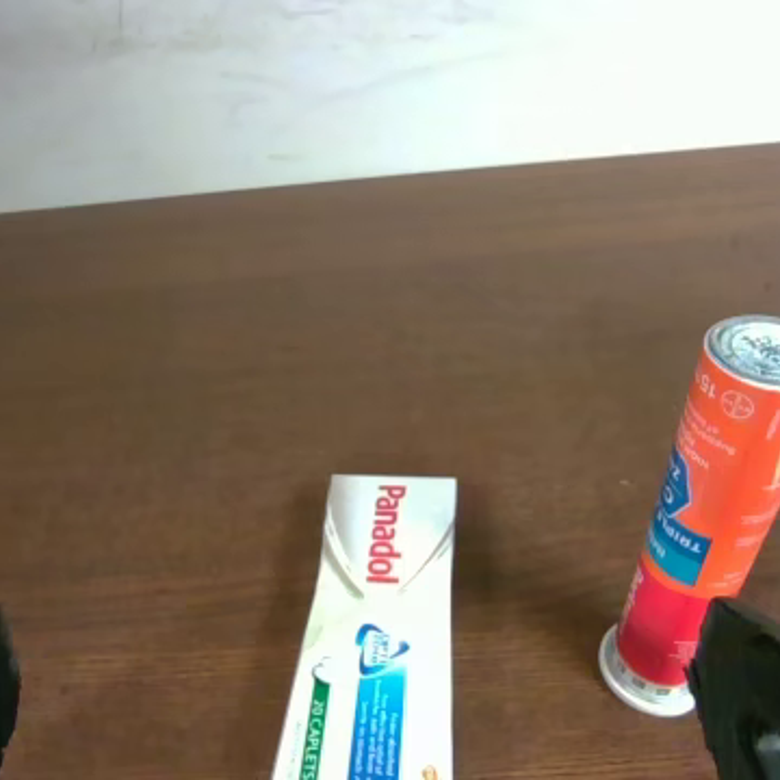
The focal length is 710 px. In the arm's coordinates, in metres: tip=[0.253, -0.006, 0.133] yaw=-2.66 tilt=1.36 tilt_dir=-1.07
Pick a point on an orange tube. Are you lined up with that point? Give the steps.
Orange tube: pixel (724, 510)
Spot straight below the gripper: below the picture
Gap right in the picture ≈ 0.084 m
Gap up in the picture ≈ 0.061 m
Picture right, in the arm's axes = (cos(yaw), sin(yaw)) = (cos(-2.66), sin(-2.66)) = (-0.886, -0.463)
Picture up, in the arm's axes = (-sin(yaw), cos(yaw)) = (0.463, -0.886)
Move = gap right · picture right + gap up · picture up = 0.084 · (-0.886, -0.463) + 0.061 · (0.463, -0.886) = (-0.046, -0.093) m
New position = tip + move = (0.253, -0.006) + (-0.046, -0.093) = (0.207, -0.099) m
Distance to move = √((-0.046)² + (-0.093)²) = 0.104 m
Lined up (within 0.02 m)? 0.104 ≥ 0.02, so no
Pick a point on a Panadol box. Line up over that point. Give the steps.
Panadol box: pixel (378, 629)
Spot straight below the gripper: below the picture
Gap right in the picture ≈ -0.004 m
Gap up in the picture ≈ 0.077 m
Picture right, in the arm's axes = (cos(yaw), sin(yaw)) = (cos(-2.66), sin(-2.66)) = (-0.886, -0.463)
Picture up, in the arm's axes = (-sin(yaw), cos(yaw)) = (0.463, -0.886)
Move = gap right · picture right + gap up · picture up = -0.004 · (-0.886, -0.463) + 0.077 · (0.463, -0.886) = (0.039, -0.066) m
New position = tip + move = (0.253, -0.006) + (0.039, -0.066) = (0.292, -0.072) m
Distance to move = √(0.039² + (-0.066)²) = 0.077 m
Lined up before moving (within 0.02 m)? 0.077 ≥ 0.02, so no
